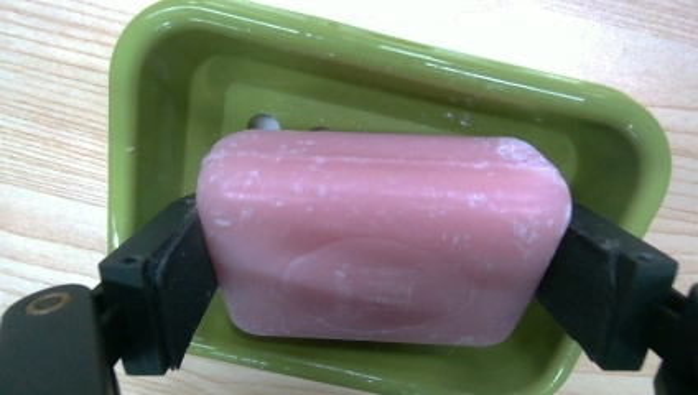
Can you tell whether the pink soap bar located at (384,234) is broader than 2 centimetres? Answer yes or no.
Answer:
Yes
